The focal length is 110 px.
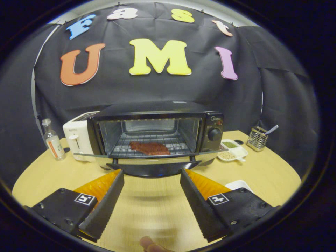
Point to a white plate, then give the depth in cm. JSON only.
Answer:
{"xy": [239, 185], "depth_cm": 19.4}

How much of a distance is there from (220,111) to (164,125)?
0.433m

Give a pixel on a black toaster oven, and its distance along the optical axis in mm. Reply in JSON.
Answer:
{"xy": [157, 133], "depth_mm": 466}

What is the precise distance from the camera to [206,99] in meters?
0.645

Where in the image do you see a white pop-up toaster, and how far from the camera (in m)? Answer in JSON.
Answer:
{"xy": [78, 140], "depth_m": 0.270}

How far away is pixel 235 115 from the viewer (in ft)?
2.384

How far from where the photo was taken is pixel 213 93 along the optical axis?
2.112 ft

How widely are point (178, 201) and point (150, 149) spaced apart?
0.609 feet

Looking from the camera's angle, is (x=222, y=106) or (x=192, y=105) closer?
(x=192, y=105)

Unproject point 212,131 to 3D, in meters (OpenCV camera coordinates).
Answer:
(0.111, 0.016, 0.265)

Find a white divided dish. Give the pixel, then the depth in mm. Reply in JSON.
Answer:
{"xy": [234, 150], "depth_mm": 402}

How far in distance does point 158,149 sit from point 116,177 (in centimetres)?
20.4

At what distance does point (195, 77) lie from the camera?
0.596 metres

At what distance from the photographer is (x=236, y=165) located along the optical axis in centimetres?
32.5

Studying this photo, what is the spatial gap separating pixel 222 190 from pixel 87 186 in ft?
0.449

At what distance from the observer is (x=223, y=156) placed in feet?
1.206

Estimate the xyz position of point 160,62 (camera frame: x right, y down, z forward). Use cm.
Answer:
(-2.9, -41.1, 53.9)

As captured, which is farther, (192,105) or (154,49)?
(154,49)

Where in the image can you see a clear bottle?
[53,141]

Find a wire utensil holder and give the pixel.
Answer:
(257,138)

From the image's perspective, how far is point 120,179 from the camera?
0.115m

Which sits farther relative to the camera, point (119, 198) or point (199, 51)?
point (199, 51)

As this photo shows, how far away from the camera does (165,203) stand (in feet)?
0.651
